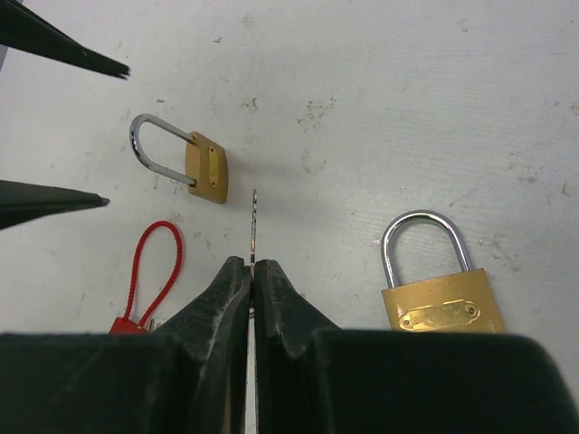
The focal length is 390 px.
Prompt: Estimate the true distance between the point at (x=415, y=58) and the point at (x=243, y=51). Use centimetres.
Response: 17.0

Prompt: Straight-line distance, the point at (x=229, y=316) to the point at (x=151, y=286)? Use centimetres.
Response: 33.1

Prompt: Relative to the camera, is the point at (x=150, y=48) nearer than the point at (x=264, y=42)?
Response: no

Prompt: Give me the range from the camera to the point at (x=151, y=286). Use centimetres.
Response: 39.0

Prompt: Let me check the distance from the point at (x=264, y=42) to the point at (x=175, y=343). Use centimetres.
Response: 39.2

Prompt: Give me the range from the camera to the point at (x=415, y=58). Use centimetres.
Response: 31.8

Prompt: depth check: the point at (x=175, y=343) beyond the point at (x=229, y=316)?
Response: no

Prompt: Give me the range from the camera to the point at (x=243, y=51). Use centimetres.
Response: 39.5

